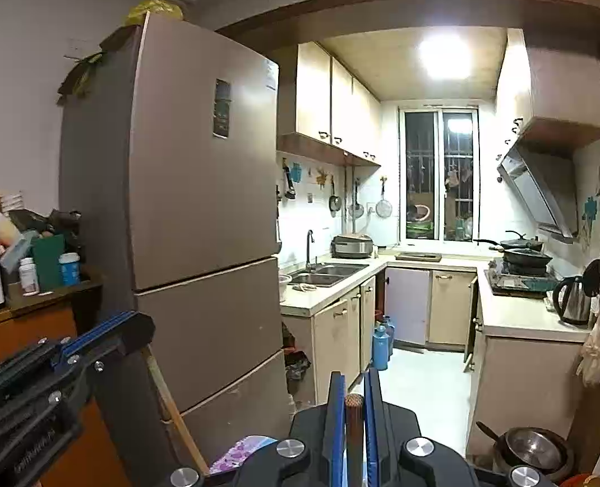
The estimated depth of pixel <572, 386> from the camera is 1.05 m.
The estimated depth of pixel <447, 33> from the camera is 1.66 m.
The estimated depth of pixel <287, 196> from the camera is 2.48 m.
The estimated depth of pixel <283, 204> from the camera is 2.43 m.
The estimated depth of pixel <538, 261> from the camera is 1.60 m.
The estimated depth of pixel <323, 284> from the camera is 2.11 m.
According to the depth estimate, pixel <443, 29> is 1.63 m from the camera.
